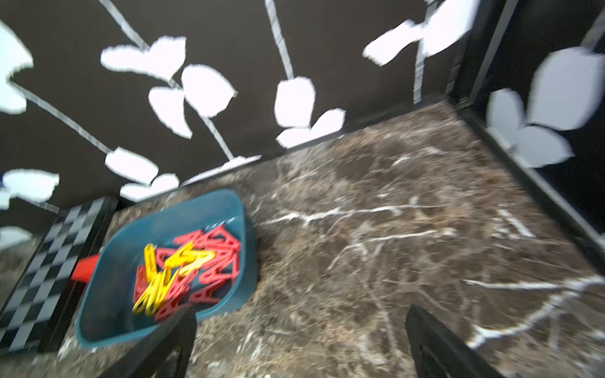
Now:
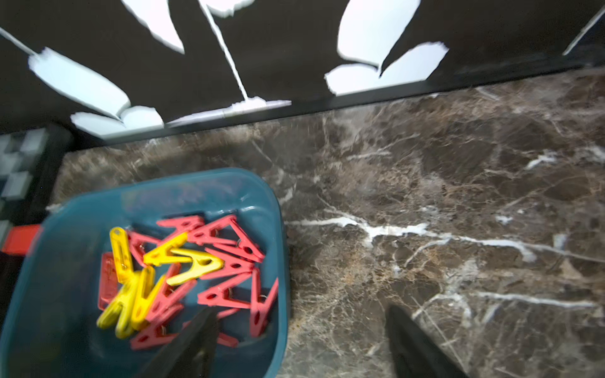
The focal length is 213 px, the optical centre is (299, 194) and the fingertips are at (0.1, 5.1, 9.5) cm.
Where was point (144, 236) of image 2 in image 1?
[165, 249]
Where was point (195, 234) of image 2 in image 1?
[198, 241]
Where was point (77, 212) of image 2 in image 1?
[123, 238]
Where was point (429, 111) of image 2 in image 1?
[338, 146]
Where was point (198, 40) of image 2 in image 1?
[198, 130]
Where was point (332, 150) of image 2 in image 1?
[283, 177]
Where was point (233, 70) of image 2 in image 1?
[220, 143]
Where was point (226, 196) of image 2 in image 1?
[217, 213]
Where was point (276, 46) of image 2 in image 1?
[243, 126]
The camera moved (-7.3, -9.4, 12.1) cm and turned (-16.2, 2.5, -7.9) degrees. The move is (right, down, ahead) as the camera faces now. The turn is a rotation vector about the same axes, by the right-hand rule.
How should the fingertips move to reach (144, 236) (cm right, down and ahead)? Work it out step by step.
In image 1: (165, 249)
Lens distortion: small
With the camera's turn undone = (165, 249) rotated by (16.2, -2.5, 7.9) degrees = (152, 169)
Parallax in y = 169 - 236 = -67 px
Pixels from centre = 169 - 194 = -25 px
Depth = (focal length * move down - pixels from centre * move ahead) / parallax = (213 * (-9.4) - (-25) * 12.1) / (-67) = (-2002.2 - (-302.5)) / (-67) = -1699.7 / (-67) = 25.4 cm
Right of the camera ~ -18.6 cm
Down from the camera ~ 4.7 cm
Offset = (right, down, depth) - fingertips = (-18.6, 4.7, 25.4) - (0.1, 5.1, 9.5) = (-18.7, -0.4, 15.9) cm
Would the fingertips close on that exact spot? no
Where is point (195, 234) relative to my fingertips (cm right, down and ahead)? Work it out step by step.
In image 1: (198, 241)
Lens distortion: small
With the camera's turn undone = (198, 241) rotated by (16.2, -2.5, 7.9) degrees = (186, 165)
Parallax in y = 165 - 234 = -69 px
Pixels from centre = 165 - 194 = -29 px
Depth = (focal length * move down - pixels from centre * move ahead) / parallax = (213 * (-9.4) - (-29) * 12.1) / (-69) = (-2002.2 - (-350.9)) / (-69) = -1651.3 / (-69) = 23.9 cm
Right of the camera ~ -11.6 cm
Down from the camera ~ 4.3 cm
Offset = (right, down, depth) - fingertips = (-11.6, 4.3, 23.9) - (0.1, 5.1, 9.5) = (-11.7, -0.8, 14.4) cm
Would the fingertips close on that exact spot? no
